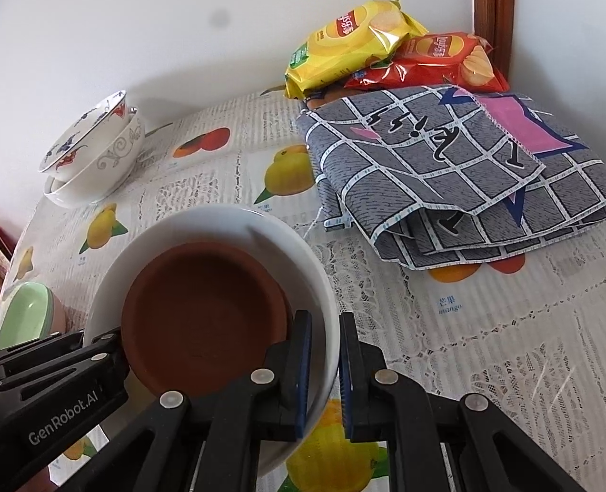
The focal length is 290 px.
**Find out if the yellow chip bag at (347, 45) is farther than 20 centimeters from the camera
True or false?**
True.

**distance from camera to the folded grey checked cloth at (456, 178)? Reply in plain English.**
I'd estimate 19.4 centimeters.

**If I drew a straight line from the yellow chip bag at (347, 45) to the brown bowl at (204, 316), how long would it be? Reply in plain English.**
31.5 centimeters

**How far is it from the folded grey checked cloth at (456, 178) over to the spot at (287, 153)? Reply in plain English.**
Looks like 16.6 centimeters.

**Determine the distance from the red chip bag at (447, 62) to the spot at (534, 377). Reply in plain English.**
Straight line: 31.9 centimeters.

